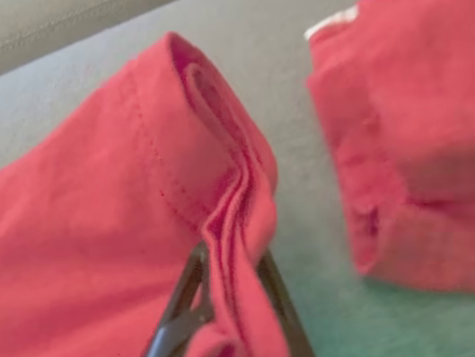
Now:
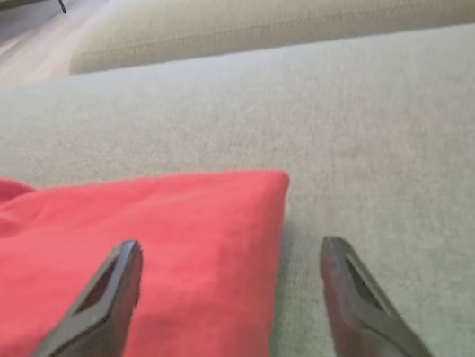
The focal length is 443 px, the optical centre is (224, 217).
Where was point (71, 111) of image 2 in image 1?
out of view
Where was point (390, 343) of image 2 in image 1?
on the gripper
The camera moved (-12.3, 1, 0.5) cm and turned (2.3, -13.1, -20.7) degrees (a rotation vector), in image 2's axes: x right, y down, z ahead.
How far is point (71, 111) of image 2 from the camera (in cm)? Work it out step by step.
Same point in image 1: out of view, so can't triangulate
Estimated depth ≈ 31.6 cm
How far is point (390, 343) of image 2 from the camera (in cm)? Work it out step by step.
Same point in image 1: it moves with the camera, so can't triangulate
Estimated depth ≈ 7.6 cm
